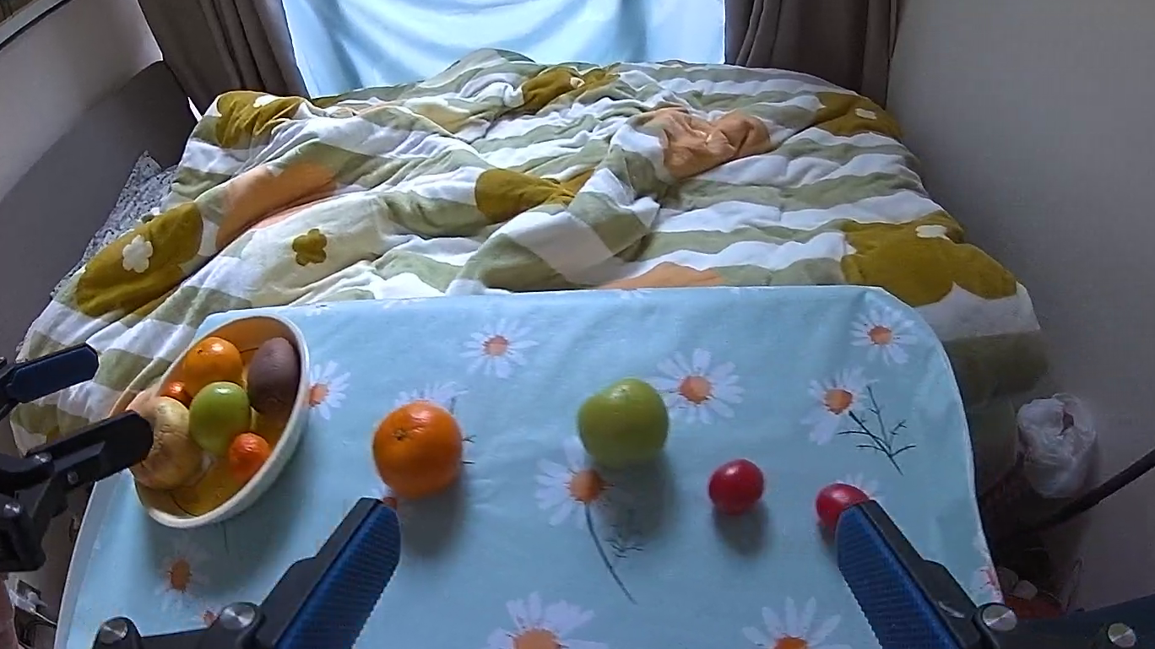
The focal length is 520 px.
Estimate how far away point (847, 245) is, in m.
0.61
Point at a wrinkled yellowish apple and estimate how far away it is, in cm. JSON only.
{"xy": [174, 462], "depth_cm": 27.5}
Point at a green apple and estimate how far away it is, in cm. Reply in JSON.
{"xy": [624, 421], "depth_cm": 28.2}
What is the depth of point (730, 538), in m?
0.28
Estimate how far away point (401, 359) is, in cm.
37.8
